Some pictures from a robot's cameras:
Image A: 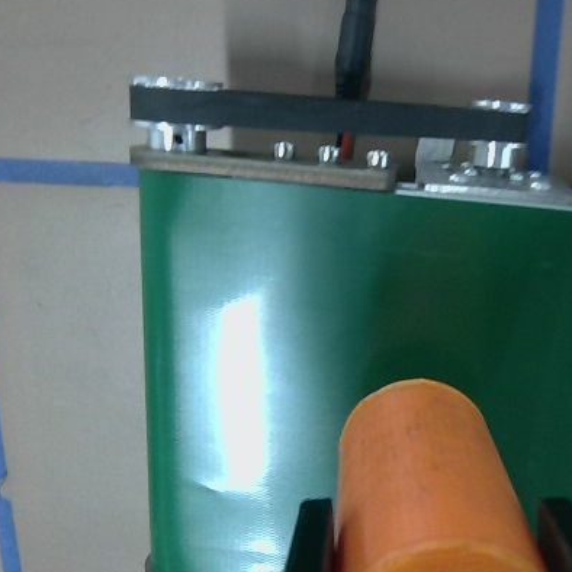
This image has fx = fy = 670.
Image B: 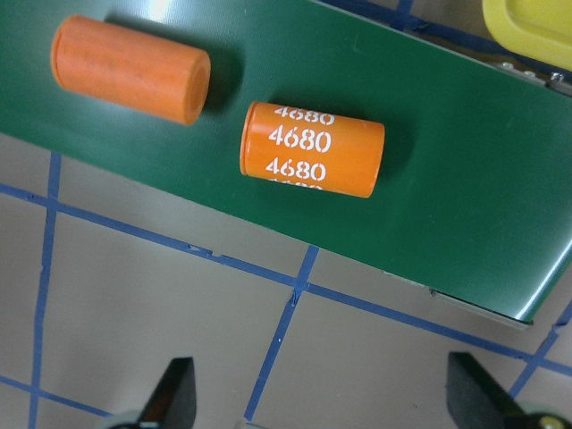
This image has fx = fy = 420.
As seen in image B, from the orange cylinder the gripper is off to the right.
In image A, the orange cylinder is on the right.
